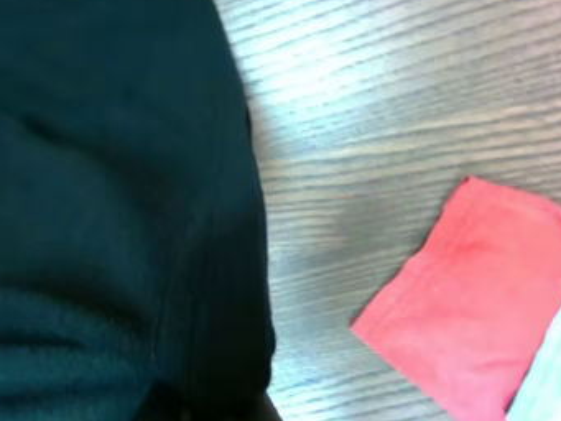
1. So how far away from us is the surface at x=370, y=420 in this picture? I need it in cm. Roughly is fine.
The camera is 40 cm from the surface at x=370, y=420.
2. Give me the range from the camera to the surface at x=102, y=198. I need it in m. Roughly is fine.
It's 0.37 m away.
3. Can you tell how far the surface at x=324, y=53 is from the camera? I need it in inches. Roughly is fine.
Depth: 15 in.
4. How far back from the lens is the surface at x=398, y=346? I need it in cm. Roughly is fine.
Roughly 39 cm from the viewpoint.
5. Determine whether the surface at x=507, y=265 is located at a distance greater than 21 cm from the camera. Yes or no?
Yes
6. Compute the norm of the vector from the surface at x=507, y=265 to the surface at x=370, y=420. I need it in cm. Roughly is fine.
~14 cm
